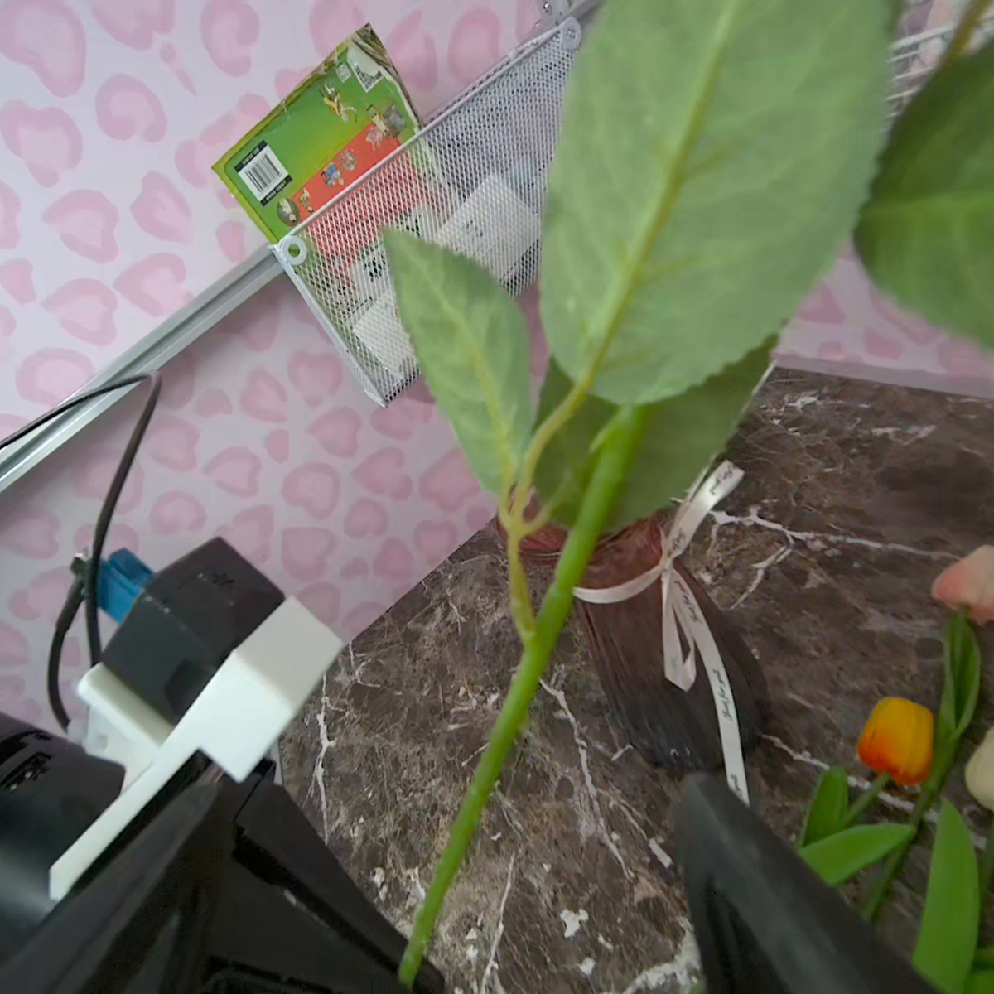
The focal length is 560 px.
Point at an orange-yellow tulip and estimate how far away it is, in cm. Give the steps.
Location: (899, 733)
Opposite edges: (885, 773), (920, 704)
Apparent span = sqrt((920 - 885)^2 + (773 - 704)^2) = 77 px
Actual span: about 4.3 cm
Distance from the camera = focal length * actual span / apparent span = 560 * 4.3 / 77 = 31.3 cm
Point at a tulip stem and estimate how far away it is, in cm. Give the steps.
Location: (866, 798)
Opposite edges: (842, 827), (888, 774)
Apparent span = sqrt((888 - 842)^2 + (827 - 774)^2) = 70 px
Actual span: about 3.9 cm
Distance from the camera = focal length * actual span / apparent span = 560 * 3.9 / 70 = 31.2 cm
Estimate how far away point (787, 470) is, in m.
0.523
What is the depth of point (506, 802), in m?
0.447
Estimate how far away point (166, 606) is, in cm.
12.3
